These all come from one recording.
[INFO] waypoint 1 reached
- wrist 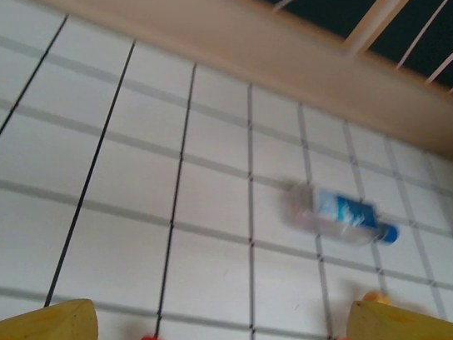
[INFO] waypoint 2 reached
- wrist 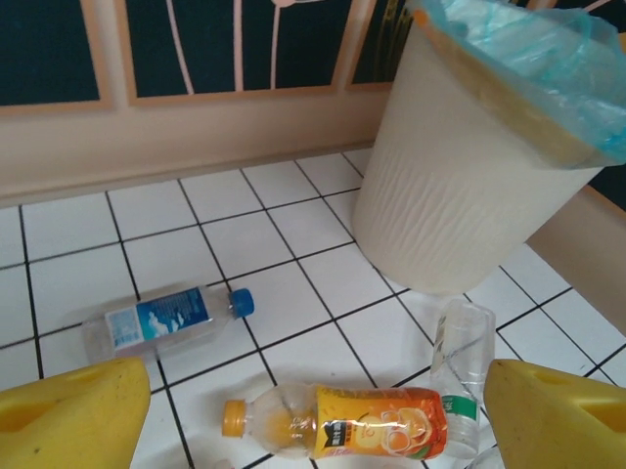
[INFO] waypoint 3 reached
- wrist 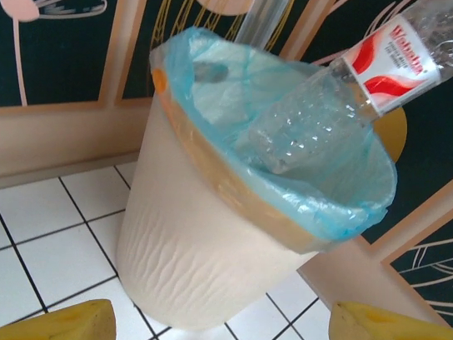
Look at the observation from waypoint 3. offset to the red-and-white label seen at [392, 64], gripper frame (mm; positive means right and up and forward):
130, 52, 197
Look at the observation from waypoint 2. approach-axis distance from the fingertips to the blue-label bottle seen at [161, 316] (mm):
225
